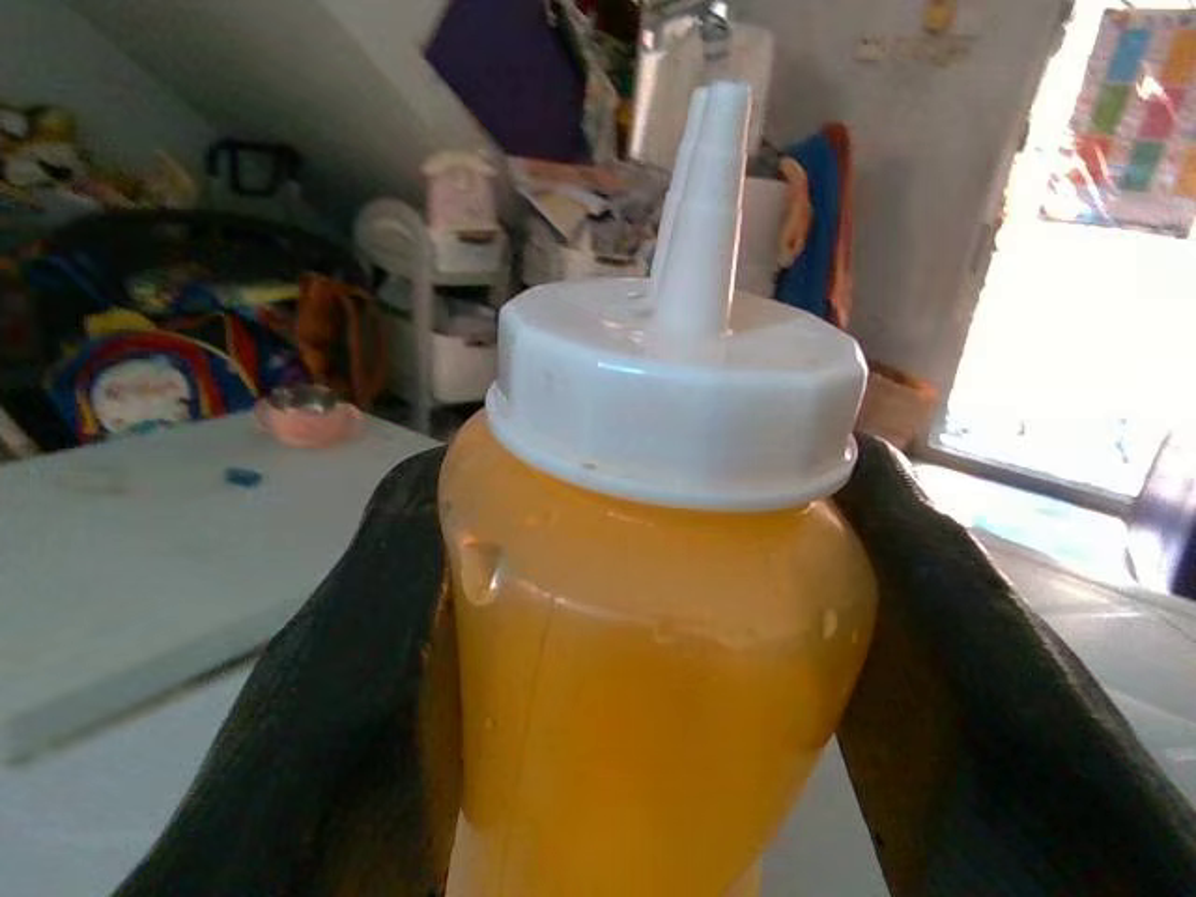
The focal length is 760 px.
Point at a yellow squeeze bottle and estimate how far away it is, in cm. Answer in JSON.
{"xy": [666, 589], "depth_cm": 5.9}
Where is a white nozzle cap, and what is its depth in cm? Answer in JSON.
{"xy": [658, 391], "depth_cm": 5.7}
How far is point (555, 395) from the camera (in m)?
0.062
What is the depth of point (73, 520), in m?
0.897
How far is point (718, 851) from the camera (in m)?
0.074
